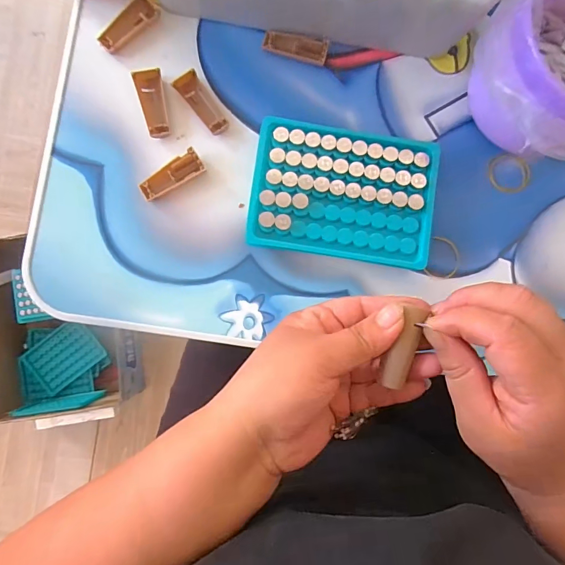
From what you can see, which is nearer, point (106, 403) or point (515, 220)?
point (515, 220)

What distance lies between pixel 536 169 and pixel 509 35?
11.7 cm

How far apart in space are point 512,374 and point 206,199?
229 mm

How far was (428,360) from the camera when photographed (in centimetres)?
23.1

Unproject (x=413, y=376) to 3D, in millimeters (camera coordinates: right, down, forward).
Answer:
(77, 56, 236)

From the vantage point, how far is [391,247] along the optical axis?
0.955 ft

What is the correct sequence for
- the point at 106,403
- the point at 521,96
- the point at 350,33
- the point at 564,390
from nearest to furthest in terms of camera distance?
the point at 564,390
the point at 521,96
the point at 350,33
the point at 106,403

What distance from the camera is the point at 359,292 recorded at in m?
0.302

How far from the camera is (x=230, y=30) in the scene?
1.029 ft

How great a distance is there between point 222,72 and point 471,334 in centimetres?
26.2

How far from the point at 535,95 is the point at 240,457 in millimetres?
267

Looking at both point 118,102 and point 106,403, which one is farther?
point 106,403

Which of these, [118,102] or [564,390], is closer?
[564,390]

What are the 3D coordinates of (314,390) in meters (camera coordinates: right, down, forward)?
(0.017, 0.056, 0.209)

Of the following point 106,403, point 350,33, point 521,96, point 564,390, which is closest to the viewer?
point 564,390

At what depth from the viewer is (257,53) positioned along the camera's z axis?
0.313 meters

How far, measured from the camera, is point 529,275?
12.10 inches

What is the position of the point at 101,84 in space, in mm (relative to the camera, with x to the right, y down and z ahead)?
(-138, -151, 306)

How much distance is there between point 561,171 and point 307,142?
204 millimetres

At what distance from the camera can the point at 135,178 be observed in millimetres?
304

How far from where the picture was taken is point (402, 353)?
0.747ft

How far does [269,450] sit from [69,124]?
10.84 inches

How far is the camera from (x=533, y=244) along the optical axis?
0.310 m
